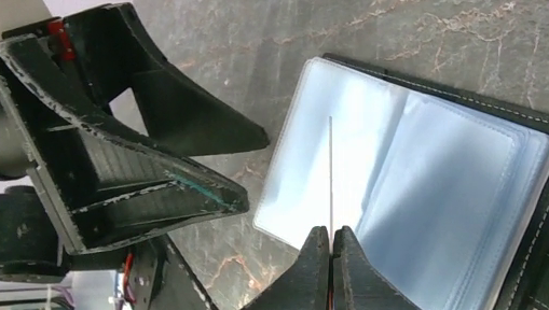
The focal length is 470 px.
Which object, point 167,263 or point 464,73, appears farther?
point 167,263

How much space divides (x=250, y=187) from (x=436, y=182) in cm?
17.3

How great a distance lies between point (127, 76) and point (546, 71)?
23.0cm

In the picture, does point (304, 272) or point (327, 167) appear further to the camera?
point (327, 167)

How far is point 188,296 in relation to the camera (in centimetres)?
40.4

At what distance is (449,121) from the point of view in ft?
0.574

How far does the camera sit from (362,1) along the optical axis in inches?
9.68

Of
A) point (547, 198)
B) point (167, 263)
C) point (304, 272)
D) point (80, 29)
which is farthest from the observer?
point (167, 263)

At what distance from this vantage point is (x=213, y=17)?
0.424 metres

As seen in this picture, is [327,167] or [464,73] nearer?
[464,73]

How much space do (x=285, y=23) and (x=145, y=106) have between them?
104 millimetres

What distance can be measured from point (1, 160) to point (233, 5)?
20.9 cm

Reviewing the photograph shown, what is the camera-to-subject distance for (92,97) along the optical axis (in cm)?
26.9

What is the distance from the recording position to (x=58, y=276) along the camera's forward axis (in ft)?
1.570

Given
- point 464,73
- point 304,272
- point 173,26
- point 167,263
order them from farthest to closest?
point 173,26 > point 167,263 > point 464,73 > point 304,272

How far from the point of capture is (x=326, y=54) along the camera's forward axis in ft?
0.882

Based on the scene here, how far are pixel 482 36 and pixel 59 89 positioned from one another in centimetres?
17.6

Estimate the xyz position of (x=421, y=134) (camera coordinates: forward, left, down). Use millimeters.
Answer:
(187, -61, -9)

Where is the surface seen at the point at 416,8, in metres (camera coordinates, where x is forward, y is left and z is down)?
(0.211, -0.066, -0.068)

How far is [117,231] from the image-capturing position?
239mm

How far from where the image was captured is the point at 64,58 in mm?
259

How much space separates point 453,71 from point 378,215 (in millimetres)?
70

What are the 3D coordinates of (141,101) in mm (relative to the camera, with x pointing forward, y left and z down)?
(301, 79, -32)
